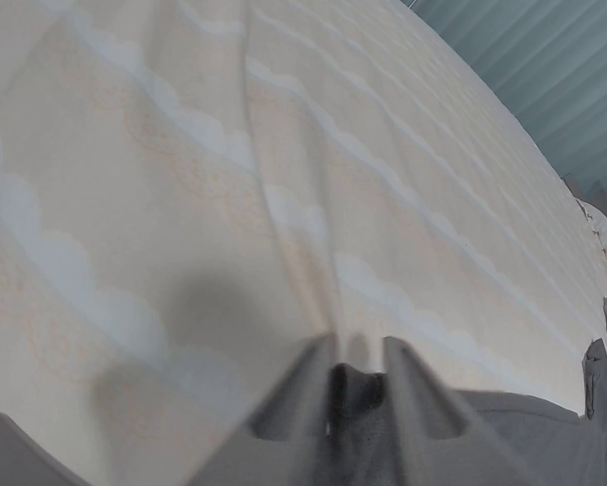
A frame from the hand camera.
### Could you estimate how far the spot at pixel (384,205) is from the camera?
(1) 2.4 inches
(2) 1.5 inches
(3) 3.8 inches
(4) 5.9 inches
(4) 5.9 inches

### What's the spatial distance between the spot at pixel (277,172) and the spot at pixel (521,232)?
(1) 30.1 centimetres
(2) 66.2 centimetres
(1) 30.1 centimetres

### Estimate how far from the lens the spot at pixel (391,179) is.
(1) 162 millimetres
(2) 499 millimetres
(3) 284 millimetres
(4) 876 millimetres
(1) 162 millimetres

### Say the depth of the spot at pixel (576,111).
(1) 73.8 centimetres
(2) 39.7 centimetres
(1) 73.8 centimetres

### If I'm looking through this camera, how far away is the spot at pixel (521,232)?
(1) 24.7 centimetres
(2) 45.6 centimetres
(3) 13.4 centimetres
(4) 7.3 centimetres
(1) 24.7 centimetres

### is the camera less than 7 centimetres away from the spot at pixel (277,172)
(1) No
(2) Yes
(1) No

